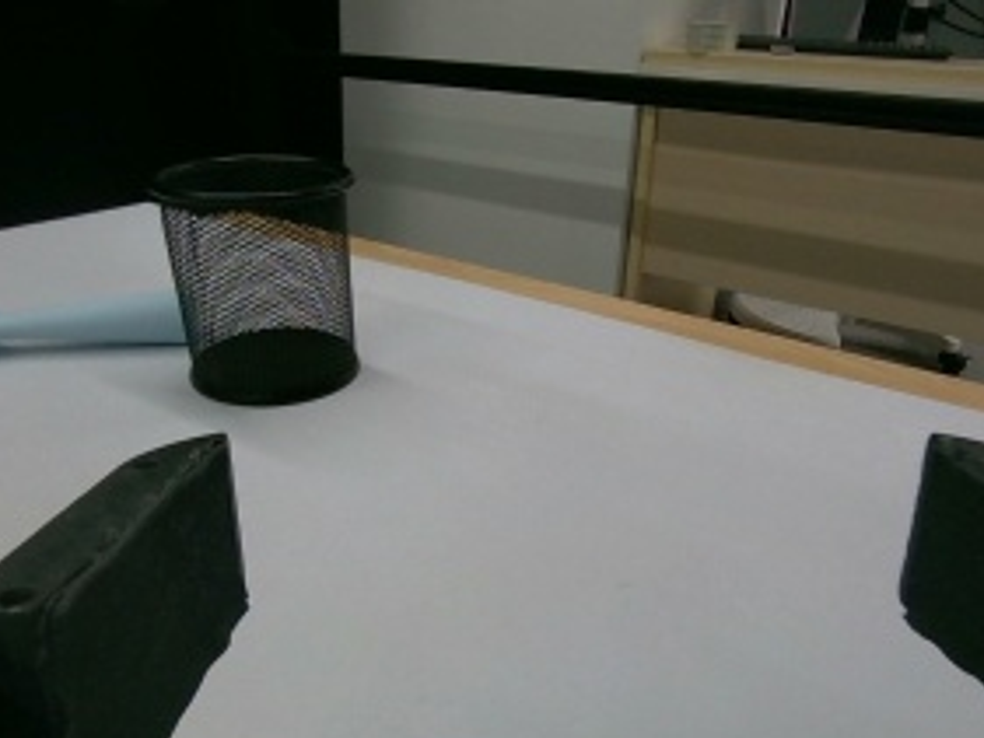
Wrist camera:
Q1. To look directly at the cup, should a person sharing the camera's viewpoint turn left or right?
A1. left

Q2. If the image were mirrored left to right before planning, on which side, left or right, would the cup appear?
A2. right

